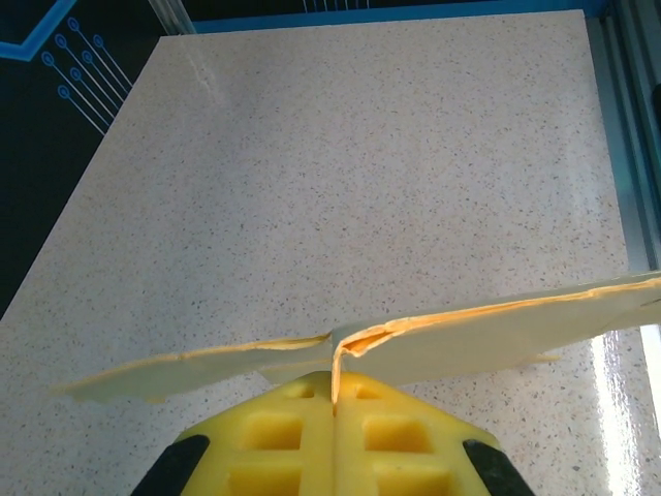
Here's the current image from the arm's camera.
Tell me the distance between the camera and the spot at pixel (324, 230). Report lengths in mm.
approx. 473 mm

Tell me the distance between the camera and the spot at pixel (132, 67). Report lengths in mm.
approx. 681 mm

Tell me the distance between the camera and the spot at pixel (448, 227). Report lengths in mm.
approx. 445 mm

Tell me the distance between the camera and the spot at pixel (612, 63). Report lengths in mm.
approx. 519 mm

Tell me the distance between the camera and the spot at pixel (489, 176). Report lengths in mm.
approx. 466 mm

